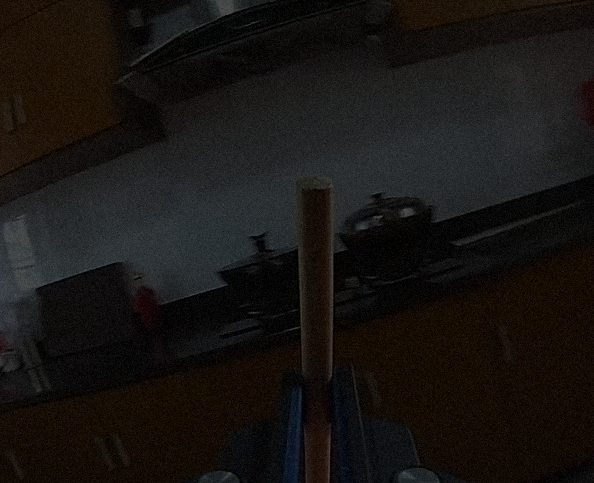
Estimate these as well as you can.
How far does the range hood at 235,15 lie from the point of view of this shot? 1.45 metres
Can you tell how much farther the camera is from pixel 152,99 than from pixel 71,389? 0.39 metres
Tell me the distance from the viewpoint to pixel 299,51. 1.82 metres
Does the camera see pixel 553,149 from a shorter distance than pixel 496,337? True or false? false
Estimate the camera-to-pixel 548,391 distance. 1.35 metres
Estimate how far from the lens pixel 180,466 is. 1.42 metres
